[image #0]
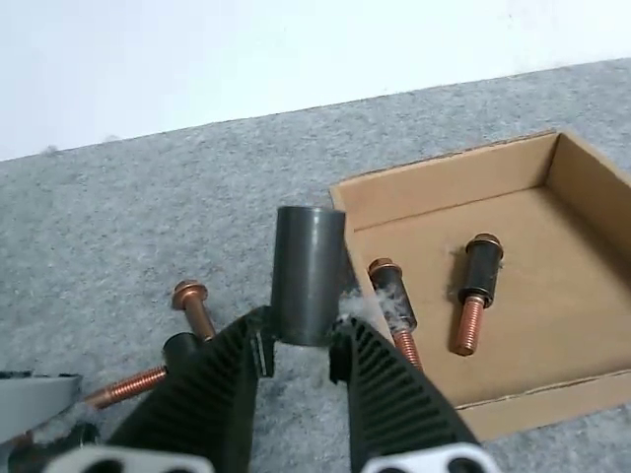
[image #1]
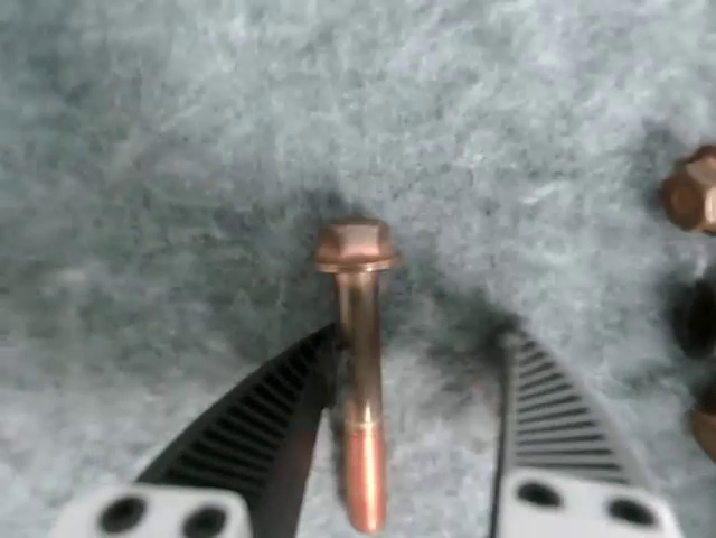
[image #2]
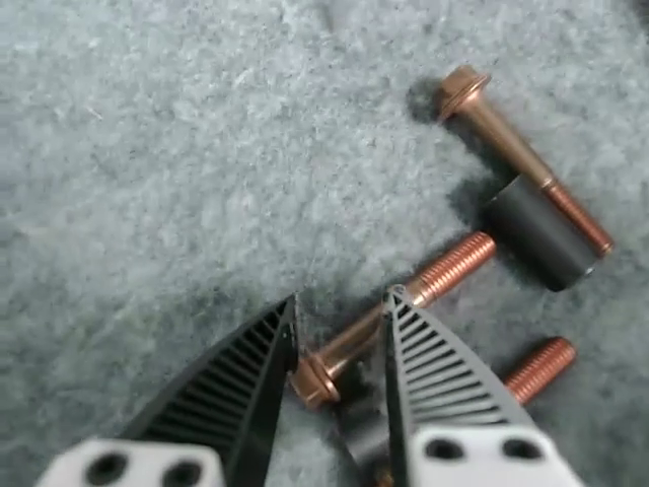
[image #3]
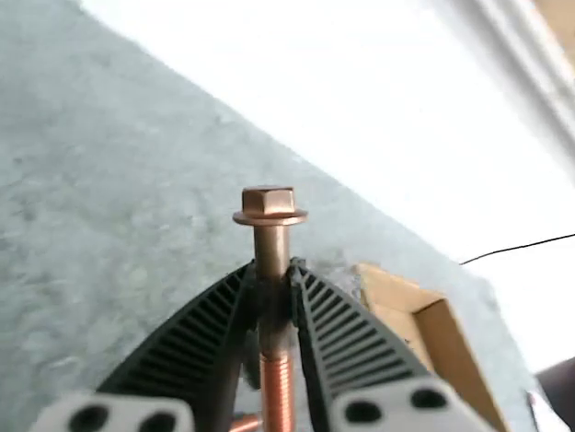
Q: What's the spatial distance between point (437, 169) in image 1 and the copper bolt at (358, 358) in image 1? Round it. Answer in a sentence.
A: The estimated distance from the copper bolt at (358, 358) in image 1 to point (437, 169) in image 1 is 2 in.
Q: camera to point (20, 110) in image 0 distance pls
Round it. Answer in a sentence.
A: The estimated depth of point (20, 110) in image 0 from the camera is 16 in.
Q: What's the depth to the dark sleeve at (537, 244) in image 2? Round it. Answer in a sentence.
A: The camera is separated from the dark sleeve at (537, 244) in image 2 by 5 in.
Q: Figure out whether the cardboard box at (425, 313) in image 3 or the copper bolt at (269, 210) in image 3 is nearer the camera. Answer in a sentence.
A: Of the copper bolt at (269, 210) in image 3 and the cardboard box at (425, 313) in image 3, the lower depth value goes to the copper bolt.
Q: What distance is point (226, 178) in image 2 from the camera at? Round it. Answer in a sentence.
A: The range from the camera to point (226, 178) in image 2 is 6 in.
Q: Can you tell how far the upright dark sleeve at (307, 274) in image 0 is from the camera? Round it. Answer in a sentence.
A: Along the camera's viewing axis, the upright dark sleeve at (307, 274) in image 0 is 5 in out.
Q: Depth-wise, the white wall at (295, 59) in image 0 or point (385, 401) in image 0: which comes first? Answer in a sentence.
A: When the white wall at (295, 59) in image 0 and point (385, 401) in image 0 are compared by distance to the camera, the closer is point (385, 401) in image 0.
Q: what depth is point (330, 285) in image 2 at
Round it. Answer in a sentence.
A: Seen from the camera, point (330, 285) in image 2 lies at a depth of 6 in.
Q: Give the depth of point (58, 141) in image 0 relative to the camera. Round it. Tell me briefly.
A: The scene depth at point (58, 141) in image 0 is 17 in.
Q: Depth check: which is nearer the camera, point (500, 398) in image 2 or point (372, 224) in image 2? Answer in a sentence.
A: Checking point (500, 398) in image 2 against point (372, 224) in image 2, the one with less depth is point (500, 398) in image 2.
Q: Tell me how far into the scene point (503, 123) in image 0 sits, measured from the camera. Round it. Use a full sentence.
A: The camera's distance to point (503, 123) in image 0 comes out to 15 in.
